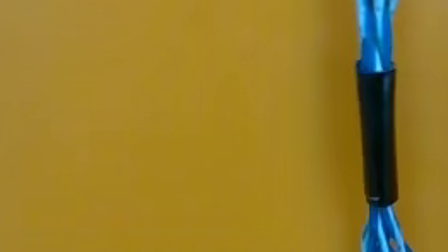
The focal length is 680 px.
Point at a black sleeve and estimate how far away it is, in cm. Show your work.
Pixel: (375, 134)
Edge pixels: (375, 70), (379, 206)
Span in pixels = sqrt((379 - 375)^2 + (206 - 70)^2) = 136 px
Actual span: about 2.0 cm
Distance = focal length * actual span / span in pixels = 680 * 2.0 / 136 = 10.0 cm
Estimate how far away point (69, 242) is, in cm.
10.0
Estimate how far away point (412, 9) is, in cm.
9.8
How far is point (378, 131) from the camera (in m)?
0.097
